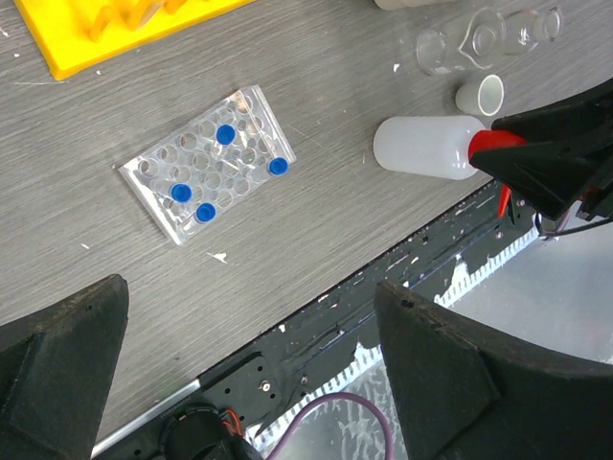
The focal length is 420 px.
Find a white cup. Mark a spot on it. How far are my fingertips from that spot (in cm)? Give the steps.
Where the fingertips would meet: at (249, 282), depth ≈ 14.9 cm
White cup: at (481, 95), depth ≈ 46.5 cm
Forward = object depth − fingertip depth = 46.5 − 14.9 = 31.6 cm
Right of the fingertips ≈ 25.8 cm
Down from the fingertips ≈ -17.3 cm
Straight-line distance = √(forward² + right² + down²) = √(31.6² + 25.8² + (-17.3)²) = 44.3 cm
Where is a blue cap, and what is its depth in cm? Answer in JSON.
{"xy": [227, 133], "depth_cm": 29.5}
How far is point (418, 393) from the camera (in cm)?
10.8
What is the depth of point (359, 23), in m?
0.42
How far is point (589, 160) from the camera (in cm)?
27.1
